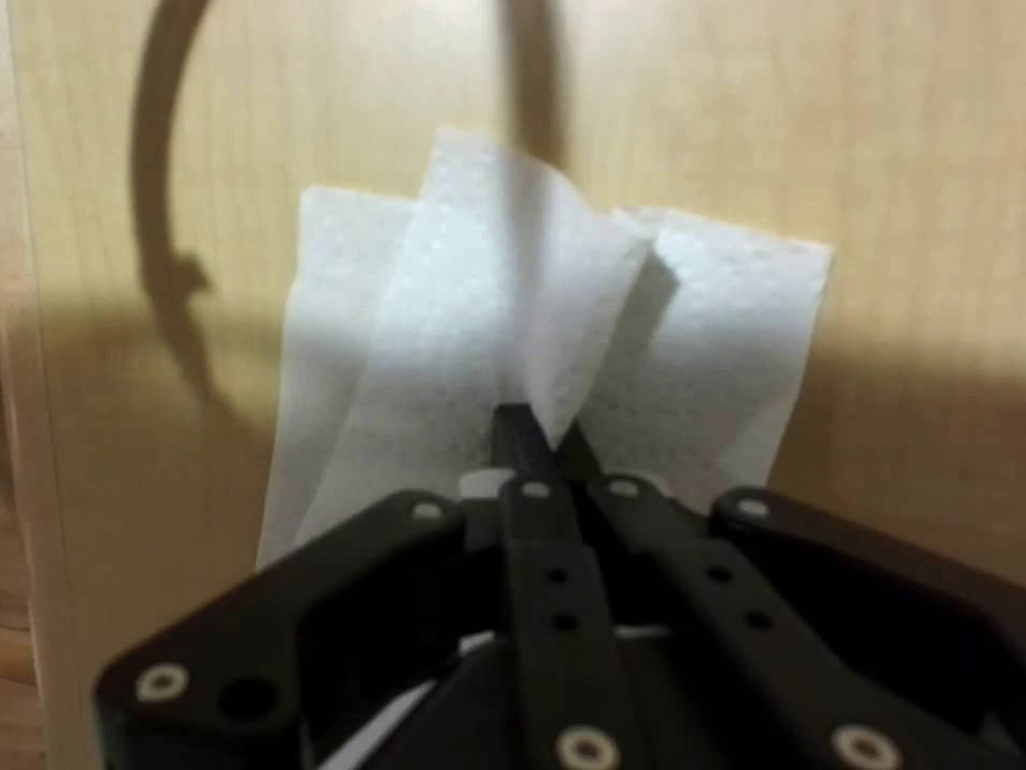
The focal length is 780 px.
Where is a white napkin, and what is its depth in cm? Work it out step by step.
Pixel: (463, 295)
Endpoints: (284, 338), (794, 398)
Apparent span = sqrt((794 - 284)^2 + (398 - 338)^2) = 514 px
Actual span: about 11.1 cm
Distance from the camera = focal length * actual span / apparent span = 780 * 11.1 / 514 = 16.8 cm
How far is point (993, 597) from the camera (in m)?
0.10
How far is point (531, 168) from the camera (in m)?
0.16
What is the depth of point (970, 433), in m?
0.15
